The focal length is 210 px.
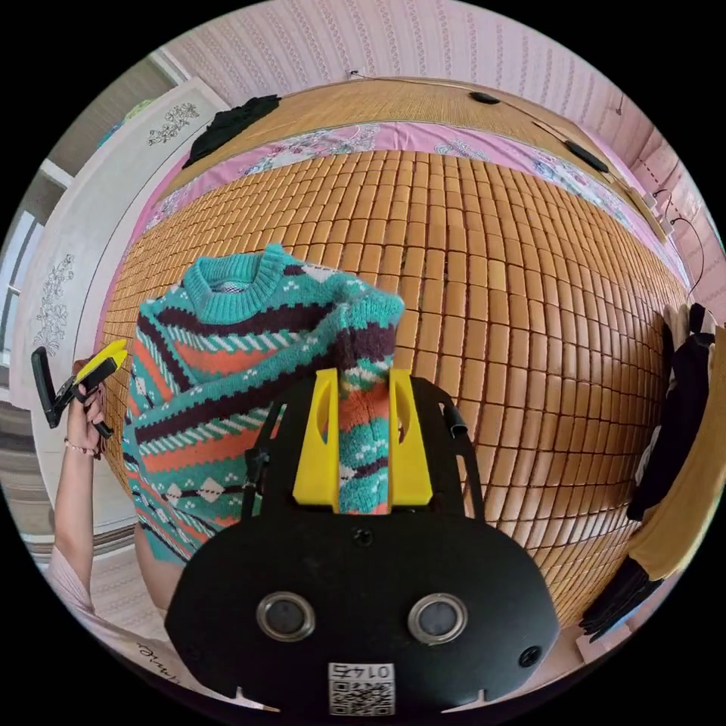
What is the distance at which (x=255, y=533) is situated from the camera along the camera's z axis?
0.139ft

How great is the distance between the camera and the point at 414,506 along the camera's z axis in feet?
0.188

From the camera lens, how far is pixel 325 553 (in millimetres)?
40

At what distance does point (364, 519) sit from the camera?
48 millimetres

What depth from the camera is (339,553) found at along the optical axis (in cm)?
4.0

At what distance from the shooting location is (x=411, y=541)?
42mm

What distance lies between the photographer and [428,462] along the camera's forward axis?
68mm

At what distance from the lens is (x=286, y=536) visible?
0.140ft
